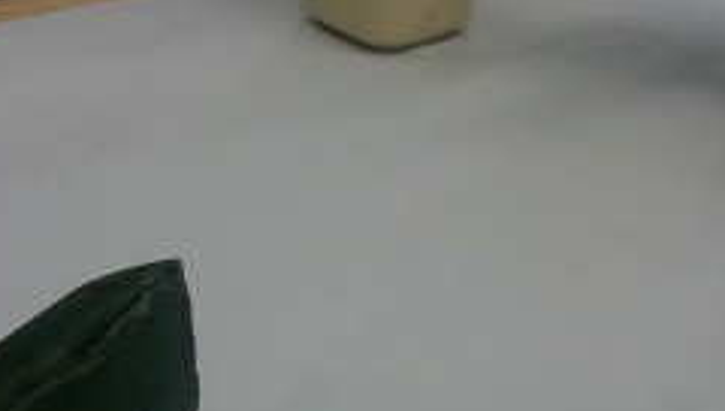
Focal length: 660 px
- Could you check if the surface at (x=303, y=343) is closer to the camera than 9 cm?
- no
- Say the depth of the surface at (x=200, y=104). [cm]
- 32.3 cm
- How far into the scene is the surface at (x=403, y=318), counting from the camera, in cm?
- 20.5 cm
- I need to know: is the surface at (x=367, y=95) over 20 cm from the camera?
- yes
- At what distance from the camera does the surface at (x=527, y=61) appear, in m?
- 0.376 m
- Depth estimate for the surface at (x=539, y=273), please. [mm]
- 223 mm
